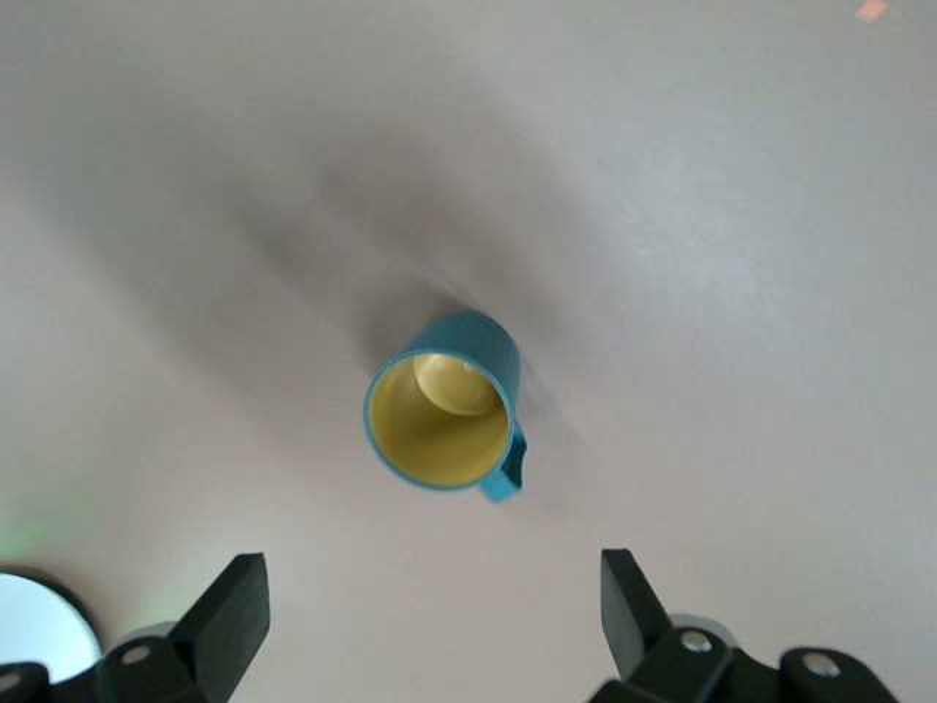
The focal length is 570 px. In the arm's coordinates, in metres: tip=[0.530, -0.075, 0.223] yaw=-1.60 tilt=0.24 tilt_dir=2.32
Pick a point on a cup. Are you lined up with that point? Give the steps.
Cup: at (441, 423)
Where the gripper would land: (509, 352)
Gap right in the image ≈ -0.040 m
Gap up in the image ≈ -0.040 m
Image right, in the arm's axes = (cos(yaw), sin(yaw)) = (cos(-1.60), sin(-1.60)) = (-0.029, -1.000)
Image up, in the arm's axes = (-sin(yaw), cos(yaw)) = (1.000, -0.029)
Move = gap right × image right + gap up × image up = -0.040 × (-0.029, -1.000) + (-0.040) × (1.000, -0.029) = (-0.039, 0.041) m
Target = tip + move = (0.530, -0.075) + (-0.039, 0.041) = (0.491, -0.034) m
Length of the move = √((-0.039)² + 0.041²) = 0.057 m
Lined up (within 0.02 m)? 0.057 ≥ 0.02, so no
